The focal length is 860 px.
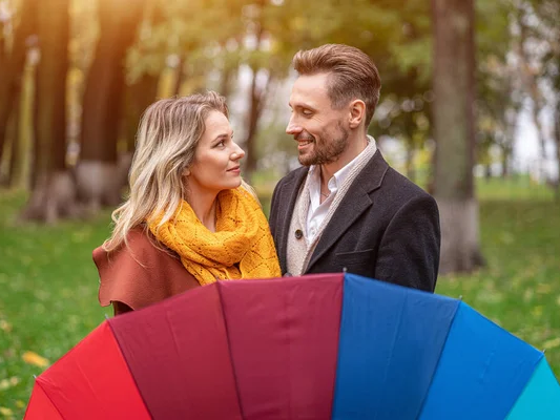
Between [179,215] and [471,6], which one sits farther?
[471,6]

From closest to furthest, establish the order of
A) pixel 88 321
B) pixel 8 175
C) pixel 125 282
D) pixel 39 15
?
pixel 125 282 < pixel 88 321 < pixel 39 15 < pixel 8 175

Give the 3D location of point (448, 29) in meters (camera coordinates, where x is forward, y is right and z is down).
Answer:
(12.03, 2.36, -2.53)

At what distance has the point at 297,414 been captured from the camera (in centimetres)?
245

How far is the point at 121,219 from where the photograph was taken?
131 inches

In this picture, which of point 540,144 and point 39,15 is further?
point 540,144

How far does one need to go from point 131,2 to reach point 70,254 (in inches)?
362

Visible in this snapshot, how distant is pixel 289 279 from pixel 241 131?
6028 cm

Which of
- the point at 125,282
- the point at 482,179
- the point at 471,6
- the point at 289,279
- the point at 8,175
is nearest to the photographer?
the point at 289,279

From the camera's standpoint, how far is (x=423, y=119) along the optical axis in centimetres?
2538

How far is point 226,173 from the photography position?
3399 mm

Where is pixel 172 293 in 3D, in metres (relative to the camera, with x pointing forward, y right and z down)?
(3.20, -0.40, 0.31)

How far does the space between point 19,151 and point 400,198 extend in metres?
40.6

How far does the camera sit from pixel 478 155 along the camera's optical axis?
26612 mm

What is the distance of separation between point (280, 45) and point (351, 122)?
19428 mm

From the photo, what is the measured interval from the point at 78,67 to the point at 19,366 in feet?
114

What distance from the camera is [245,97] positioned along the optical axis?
61.2 metres

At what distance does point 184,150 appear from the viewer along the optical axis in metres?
3.31

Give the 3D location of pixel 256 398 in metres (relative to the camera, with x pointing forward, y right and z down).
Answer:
(2.46, -0.07, 0.54)

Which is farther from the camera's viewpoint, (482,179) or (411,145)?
(482,179)

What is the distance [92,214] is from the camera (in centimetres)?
2159

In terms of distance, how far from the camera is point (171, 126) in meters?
3.37

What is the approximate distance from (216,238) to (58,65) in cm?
1769
